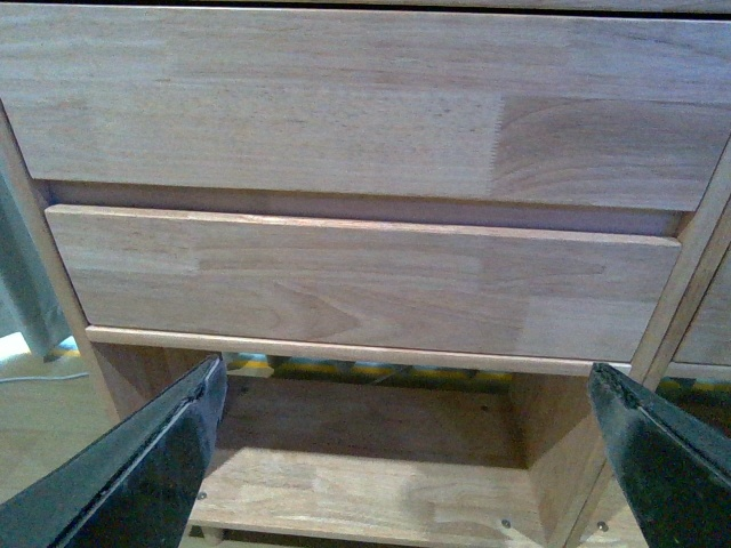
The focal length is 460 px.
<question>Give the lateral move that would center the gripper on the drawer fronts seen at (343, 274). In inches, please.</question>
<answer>1.1 inches left, roughly.</answer>
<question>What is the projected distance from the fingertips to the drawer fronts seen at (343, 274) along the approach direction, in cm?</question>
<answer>27.9 centimeters ahead.</answer>
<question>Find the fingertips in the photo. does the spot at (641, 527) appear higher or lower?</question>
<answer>In the photo, the spot at (641, 527) appears lower than the fingertips.</answer>
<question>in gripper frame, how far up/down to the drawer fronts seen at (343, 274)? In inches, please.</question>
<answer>Shift 5.1 inches down.</answer>
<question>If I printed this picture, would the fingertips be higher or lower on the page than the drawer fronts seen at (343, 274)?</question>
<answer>The fingertips are lower in the picture.</answer>
